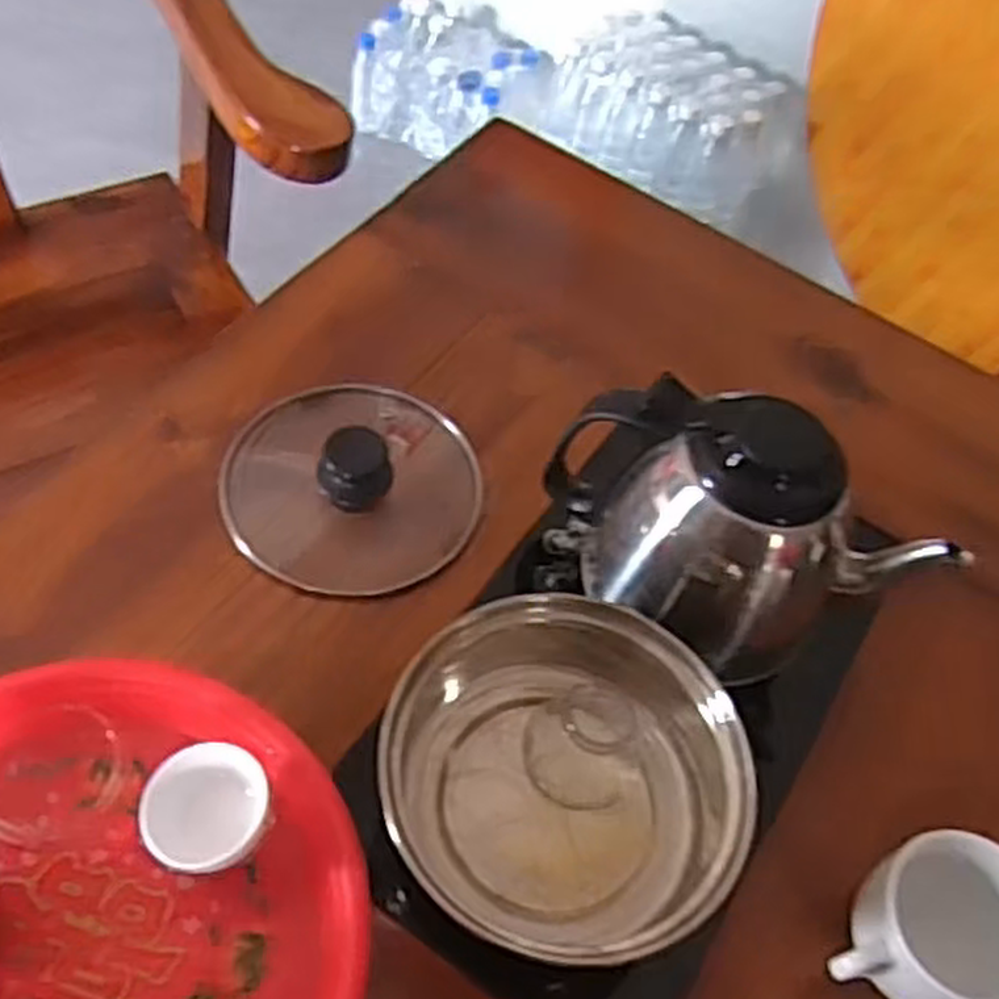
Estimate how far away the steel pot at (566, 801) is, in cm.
49.1
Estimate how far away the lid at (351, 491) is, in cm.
60.3
